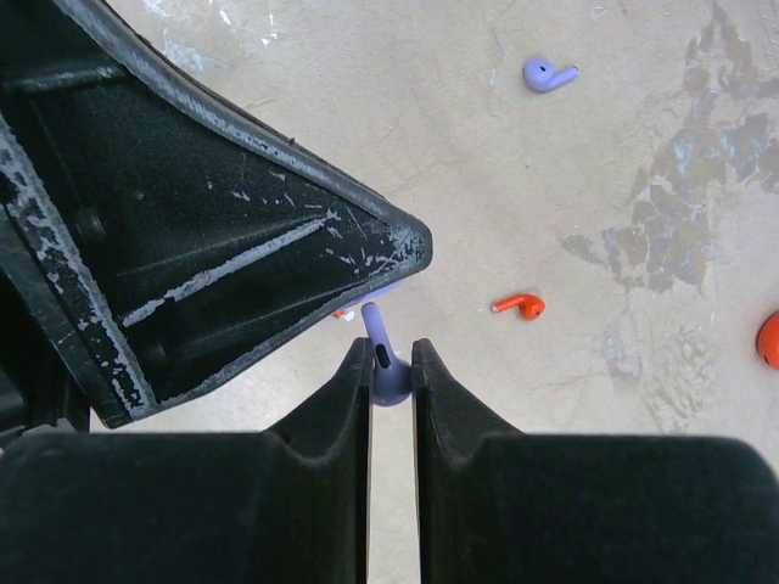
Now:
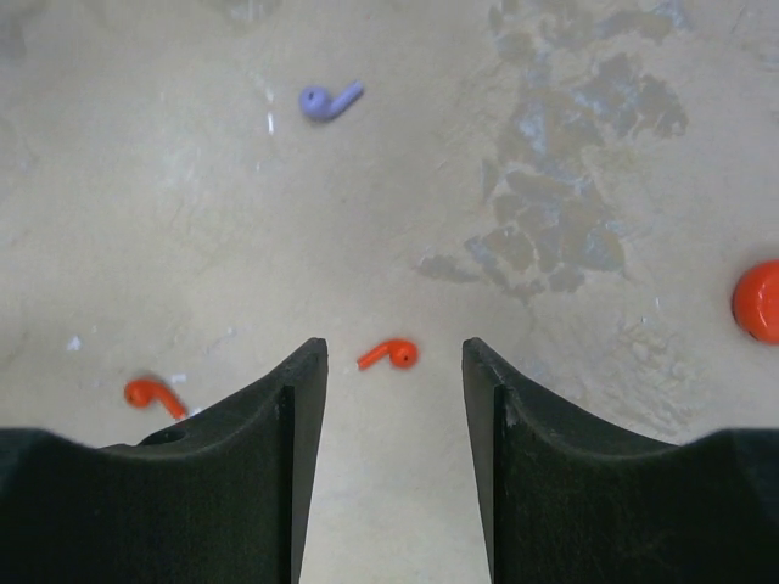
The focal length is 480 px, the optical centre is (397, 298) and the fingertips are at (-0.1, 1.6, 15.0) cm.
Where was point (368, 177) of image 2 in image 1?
[552, 153]
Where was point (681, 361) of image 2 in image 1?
[709, 366]
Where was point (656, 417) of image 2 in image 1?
[679, 402]
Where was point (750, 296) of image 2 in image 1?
[773, 329]
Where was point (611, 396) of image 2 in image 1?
[656, 379]
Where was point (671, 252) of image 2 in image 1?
[735, 282]
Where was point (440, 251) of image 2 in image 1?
[582, 232]
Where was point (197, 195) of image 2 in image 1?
[412, 121]
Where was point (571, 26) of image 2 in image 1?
[740, 77]
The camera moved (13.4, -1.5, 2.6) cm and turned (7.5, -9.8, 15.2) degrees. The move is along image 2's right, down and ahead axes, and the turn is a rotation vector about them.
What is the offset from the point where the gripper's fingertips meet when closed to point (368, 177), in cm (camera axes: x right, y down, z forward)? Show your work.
Match in image 1: (552, 153)
Lens distortion: small
With the camera's turn undone = (552, 153) rotated by (-7.5, 9.8, -15.2) degrees = (602, 165)
Shift in x = 602 - 368 = 234 px
Pixels from centre = 602 - 397 = 205 px
Depth = (focal length × move right - pixels from centre × move ahead) / shift = (480 × 13.4 - 205 × 2.6) / 234 = (6432 - 533) / 234 = 5899 / 234 = 25.2 cm
Right of the camera = (x - centre x) × depth / focal length = (368 - 397) × 25.2 / 480 = -1.5 cm
Down from the camera = (y - centre y) × depth / focal length = (177 - 298) × 25.2 / 480 = -6.4 cm
From the fingertips = (right, down, depth) - fingertips = (-1.5, -6.4, 25.2) - (-0.1, 1.6, 15.0) = (-1.4, -8.0, 10.2) cm
Is that point where the fingertips would close? no
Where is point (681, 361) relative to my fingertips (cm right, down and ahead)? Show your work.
Match in image 1: (709, 366)
Lens distortion: small
With the camera's turn undone = (709, 366) rotated by (-7.5, 9.8, -15.2) degrees = (866, 334)
Shift in x = 866 - 681 = 185 px
Pixels from centre = 866 - 397 = 469 px
Depth = (focal length × move right - pixels from centre × move ahead) / shift = (480 × 13.4 - 469 × 2.6) / 185 = (6432 - 1219.4) / 185 = 5212.6 / 185 = 28.2 cm
Right of the camera ≈ 16.9 cm
Down from the camera ≈ 3.8 cm
From the fingertips = (right, down, depth) - fingertips = (16.9, 3.8, 28.2) - (-0.1, 1.6, 15.0) = (17.0, 2.2, 13.2) cm
Is that point where the fingertips would close? no
